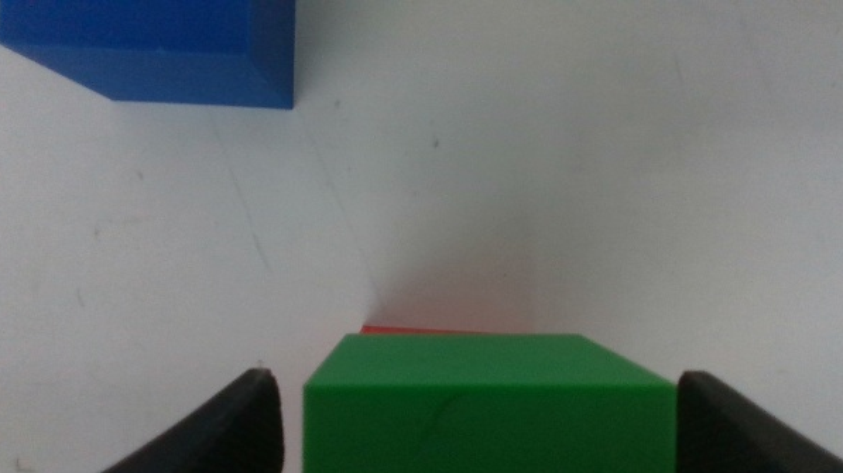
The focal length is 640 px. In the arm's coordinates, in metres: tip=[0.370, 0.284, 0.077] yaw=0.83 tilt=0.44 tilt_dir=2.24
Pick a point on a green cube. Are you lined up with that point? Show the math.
Green cube: at (459, 421)
Going straight down, the gripper lands at: (466, 429)
Gap right in the picture ≈ -0.005 m
Gap up in the picture ≈ 0.007 m
Picture right, in the arm's axes = (cos(yaw), sin(yaw)) = (cos(0.83), sin(0.83)) = (0.675, 0.738)
Picture up, in the arm's axes = (-sin(yaw), cos(yaw)) = (-0.738, 0.675)
Move = gap right × picture right + gap up × picture up = -0.005 × (0.675, 0.738) + 0.007 × (-0.738, 0.675) = (-0.009, 0.001) m
Target = tip + move = (0.370, 0.284) + (-0.009, 0.001) = (0.361, 0.285) m
Distance to move = √((-0.009)² + 0.001²) = 0.009 m
Lined up (within 0.02 m)? 0.009 < 0.02, so yes
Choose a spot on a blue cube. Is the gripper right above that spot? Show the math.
Blue cube: at (192, 51)
Going straight down, the gripper lands at: (466, 429)
Gap right in the picture ≈ -0.053 m
Gap up in the picture ≈ 0.072 m
Picture right, in the arm's axes = (cos(yaw), sin(yaw)) = (cos(0.83), sin(0.83)) = (0.675, 0.738)
Picture up, in the arm's axes = (-sin(yaw), cos(yaw)) = (-0.738, 0.675)
Move = gap right × picture right + gap up × picture up = -0.053 × (0.675, 0.738) + 0.072 × (-0.738, 0.675) = (-0.089, 0.009) m
Target = tip + move = (0.370, 0.284) + (-0.089, 0.009) = (0.281, 0.293) m
Distance to move = √((-0.089)² + 0.009²) = 0.089 m
Lined up (within 0.02 m)? 0.089 ≥ 0.02, so no
